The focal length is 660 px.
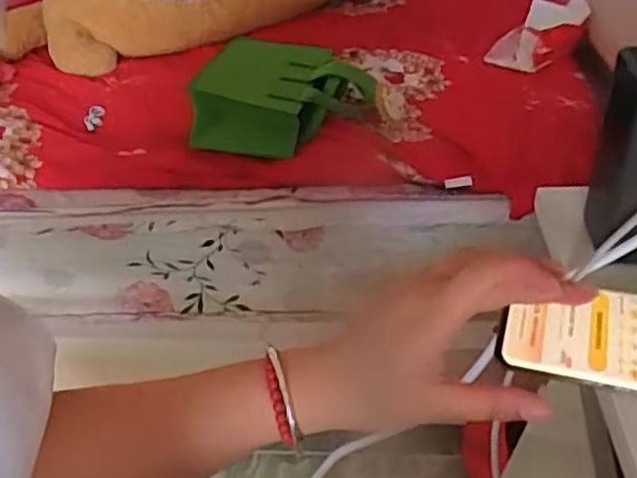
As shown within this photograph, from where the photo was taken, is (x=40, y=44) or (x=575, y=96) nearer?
(x=575, y=96)

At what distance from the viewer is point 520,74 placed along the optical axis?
3.733 feet

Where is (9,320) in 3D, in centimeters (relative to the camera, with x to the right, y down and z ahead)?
(-17.2, 4.5, 36.4)

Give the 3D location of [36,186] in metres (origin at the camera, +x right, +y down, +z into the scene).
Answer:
(-0.439, -0.082, 1.008)

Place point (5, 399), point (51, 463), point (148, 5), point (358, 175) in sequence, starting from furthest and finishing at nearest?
point (148, 5) > point (358, 175) > point (51, 463) > point (5, 399)

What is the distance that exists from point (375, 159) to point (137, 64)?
649 millimetres

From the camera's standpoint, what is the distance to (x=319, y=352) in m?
0.379

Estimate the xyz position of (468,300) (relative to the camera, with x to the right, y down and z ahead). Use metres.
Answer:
(0.074, 0.030, 0.341)

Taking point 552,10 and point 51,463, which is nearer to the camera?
point 51,463

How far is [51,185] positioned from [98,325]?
9.35 inches

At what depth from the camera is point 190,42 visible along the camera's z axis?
1.323m

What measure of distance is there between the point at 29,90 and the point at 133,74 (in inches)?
8.34

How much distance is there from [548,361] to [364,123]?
687mm

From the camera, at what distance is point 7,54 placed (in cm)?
135.9

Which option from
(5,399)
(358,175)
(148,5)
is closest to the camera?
(5,399)

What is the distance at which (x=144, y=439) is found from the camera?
1.251 feet

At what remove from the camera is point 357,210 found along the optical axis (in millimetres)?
924

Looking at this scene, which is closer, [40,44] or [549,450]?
[549,450]

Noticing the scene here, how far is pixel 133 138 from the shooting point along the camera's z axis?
1.048 m

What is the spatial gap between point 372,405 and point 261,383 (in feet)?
0.200

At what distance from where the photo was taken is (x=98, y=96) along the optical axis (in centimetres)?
122.9

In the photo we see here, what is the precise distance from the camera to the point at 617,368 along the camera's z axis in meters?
0.370

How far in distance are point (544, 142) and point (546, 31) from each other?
0.257 metres
